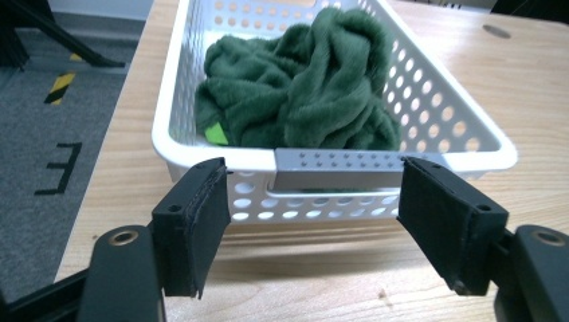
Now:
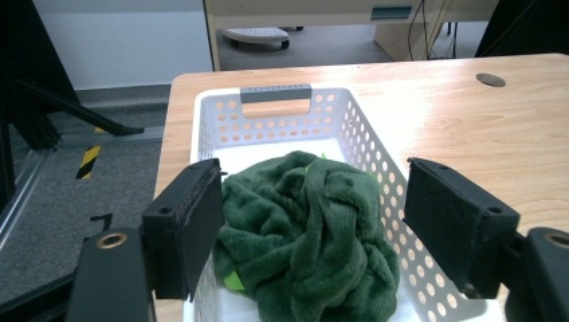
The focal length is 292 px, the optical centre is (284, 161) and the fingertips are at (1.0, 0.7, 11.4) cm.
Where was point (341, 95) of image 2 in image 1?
out of view
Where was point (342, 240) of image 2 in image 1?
[353, 63]
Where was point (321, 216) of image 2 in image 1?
[329, 47]
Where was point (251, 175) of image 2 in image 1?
[248, 40]
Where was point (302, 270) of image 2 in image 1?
[302, 97]
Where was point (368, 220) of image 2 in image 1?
[381, 55]
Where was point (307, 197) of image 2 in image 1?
[314, 37]
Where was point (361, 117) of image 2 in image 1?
[376, 8]
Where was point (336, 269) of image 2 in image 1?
[341, 94]
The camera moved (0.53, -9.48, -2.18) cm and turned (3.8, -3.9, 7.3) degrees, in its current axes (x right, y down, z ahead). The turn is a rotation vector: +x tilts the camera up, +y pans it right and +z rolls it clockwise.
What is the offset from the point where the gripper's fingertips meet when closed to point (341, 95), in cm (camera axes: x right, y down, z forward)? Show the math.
Same point in image 1: out of view, so can't triangulate
Depth by eye ≈ 33.4 cm
Right of the camera = (x - centre x) * depth / focal length = (341 - 284) * 33.4 / 292 = 6.5 cm
Down from the camera = (y - centre y) * depth / focal length = (95 - 161) * 33.4 / 292 = -7.5 cm
Offset = (right, down, depth) - fingertips = (6.5, -7.5, 33.4) - (1.0, 0.7, 11.4) = (5.5, -8.2, 22.0) cm
Between the fingers? no
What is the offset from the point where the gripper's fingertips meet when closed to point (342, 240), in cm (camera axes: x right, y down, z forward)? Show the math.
Same point in image 1: (353, 63)
Lens distortion: small
With the camera's turn undone = (353, 63) rotated by (-3.8, 3.9, -7.3) degrees = (361, 73)
Shift in y = 73 - 240 = -167 px
Pixels from centre = 73 - 161 = -88 px
Depth = (focal length * move down - pixels from centre * move ahead) / shift = (292 * (-9.48) - (-88) * (-2.18)) / (-167) = (-2768.16 - 191.84) / (-167) = -2960 / (-167) = 17.7 cm
Right of the camera = (x - centre x) * depth / focal length = (342 - 284) * 17.7 / 292 = 3.5 cm
Down from the camera = (y - centre y) * depth / focal length = (240 - 161) * 17.7 / 292 = 4.8 cm
Offset = (right, down, depth) - fingertips = (3.5, 4.8, 17.7) - (1.0, 0.7, 11.4) = (2.5, 4.1, 6.3) cm
Between the fingers? no
